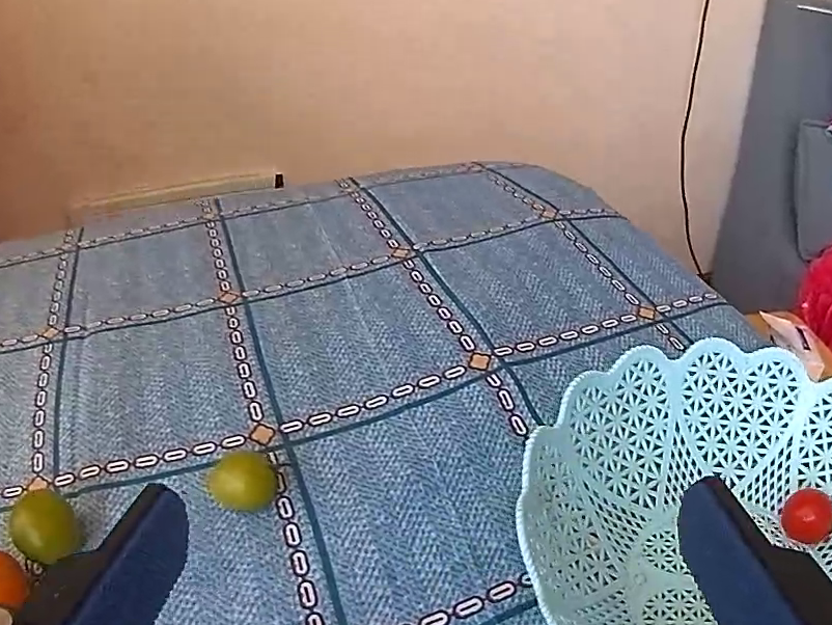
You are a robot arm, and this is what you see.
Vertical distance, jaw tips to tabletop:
143 mm
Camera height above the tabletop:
250 mm
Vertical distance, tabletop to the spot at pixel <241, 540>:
0 mm
